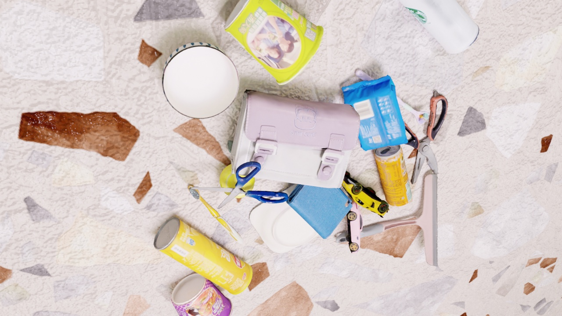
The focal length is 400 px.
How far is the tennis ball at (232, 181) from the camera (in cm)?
74.8
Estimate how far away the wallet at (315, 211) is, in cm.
82.0
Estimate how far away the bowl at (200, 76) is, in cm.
63.3
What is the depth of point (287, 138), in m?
0.65
